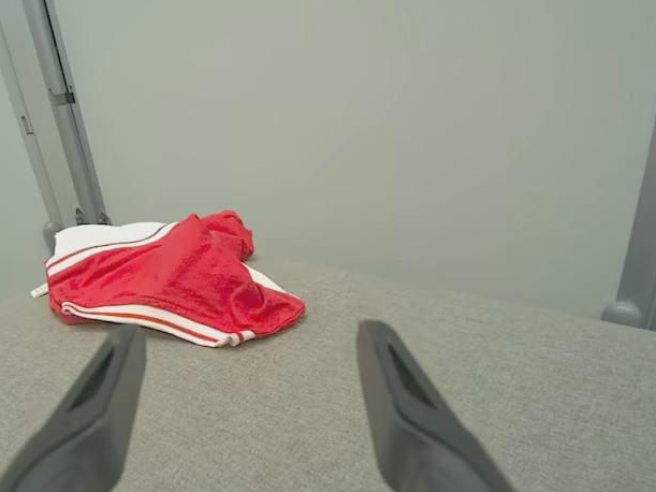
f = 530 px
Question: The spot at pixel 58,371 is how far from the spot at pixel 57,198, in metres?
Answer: 0.827

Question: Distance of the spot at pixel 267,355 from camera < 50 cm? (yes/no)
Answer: Yes.

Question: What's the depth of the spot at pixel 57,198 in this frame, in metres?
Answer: 1.061

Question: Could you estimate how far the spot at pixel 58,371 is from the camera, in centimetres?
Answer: 35.1

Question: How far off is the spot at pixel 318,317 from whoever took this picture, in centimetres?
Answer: 40.1

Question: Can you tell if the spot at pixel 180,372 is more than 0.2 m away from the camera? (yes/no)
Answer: Yes.

